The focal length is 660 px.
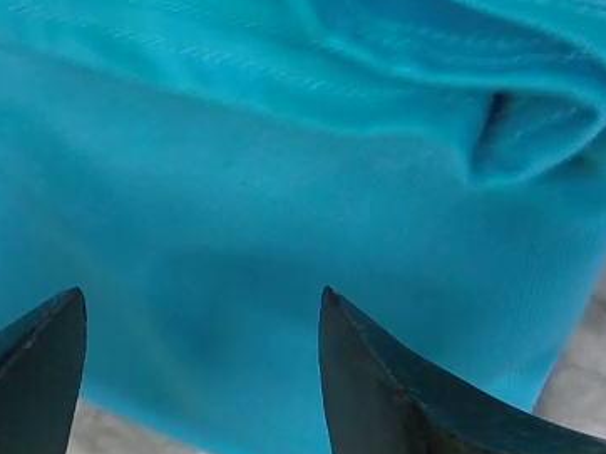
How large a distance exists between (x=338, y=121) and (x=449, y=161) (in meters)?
0.03

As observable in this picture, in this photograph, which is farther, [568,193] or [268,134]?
[268,134]

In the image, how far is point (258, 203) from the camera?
166 mm

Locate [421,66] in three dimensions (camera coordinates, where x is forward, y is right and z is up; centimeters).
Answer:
(12.1, 2.1, 2.9)

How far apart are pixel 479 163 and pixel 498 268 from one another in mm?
30

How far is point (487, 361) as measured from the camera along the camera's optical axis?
6.32 inches

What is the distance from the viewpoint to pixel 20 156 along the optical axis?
0.18 metres

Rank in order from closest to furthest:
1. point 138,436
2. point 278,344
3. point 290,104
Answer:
point 290,104 < point 278,344 < point 138,436

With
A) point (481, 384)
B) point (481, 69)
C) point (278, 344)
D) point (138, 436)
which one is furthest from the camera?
point (138, 436)

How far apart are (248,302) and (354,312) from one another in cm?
5.7

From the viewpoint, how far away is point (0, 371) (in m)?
0.09

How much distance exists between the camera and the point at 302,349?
183mm

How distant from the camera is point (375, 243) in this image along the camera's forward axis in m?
0.16

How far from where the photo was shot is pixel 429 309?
161 millimetres

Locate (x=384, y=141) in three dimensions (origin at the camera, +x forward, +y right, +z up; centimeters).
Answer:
(15.0, 1.8, 1.9)

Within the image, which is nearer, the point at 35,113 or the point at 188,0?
the point at 188,0

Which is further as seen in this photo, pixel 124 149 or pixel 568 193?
pixel 124 149

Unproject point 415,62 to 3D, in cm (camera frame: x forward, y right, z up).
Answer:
(12.1, 2.0, 2.9)

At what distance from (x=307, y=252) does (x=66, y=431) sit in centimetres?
7.2

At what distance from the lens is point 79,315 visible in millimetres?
137

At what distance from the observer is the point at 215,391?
0.20 metres

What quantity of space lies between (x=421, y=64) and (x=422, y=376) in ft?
0.18
